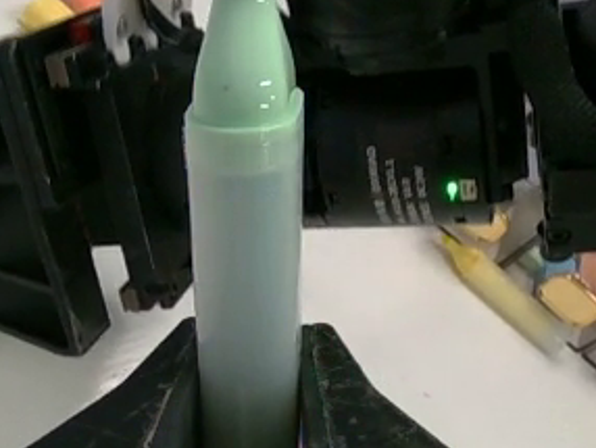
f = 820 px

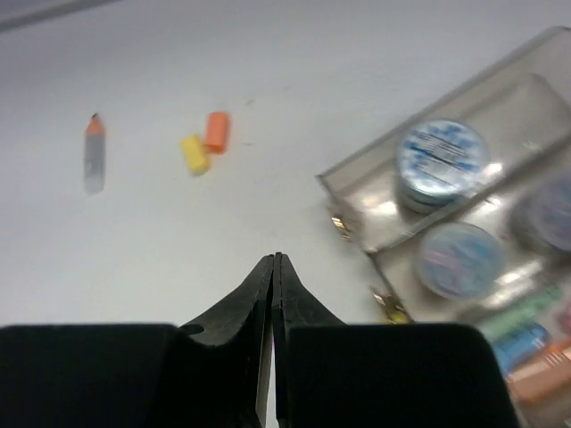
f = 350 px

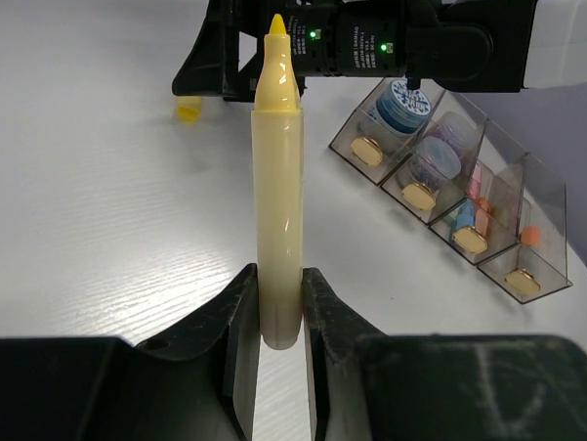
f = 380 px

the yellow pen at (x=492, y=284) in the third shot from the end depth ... 504 mm
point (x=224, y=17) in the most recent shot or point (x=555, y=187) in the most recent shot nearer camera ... point (x=224, y=17) in the most recent shot
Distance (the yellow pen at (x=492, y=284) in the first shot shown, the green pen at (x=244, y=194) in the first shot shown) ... 429 mm
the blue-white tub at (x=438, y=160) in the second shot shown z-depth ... 260 mm
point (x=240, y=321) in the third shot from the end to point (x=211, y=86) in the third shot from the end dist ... 30 mm
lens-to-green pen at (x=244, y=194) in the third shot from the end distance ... 96 mm
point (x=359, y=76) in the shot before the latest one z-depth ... 368 mm
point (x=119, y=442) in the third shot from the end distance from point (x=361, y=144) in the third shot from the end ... 150 mm
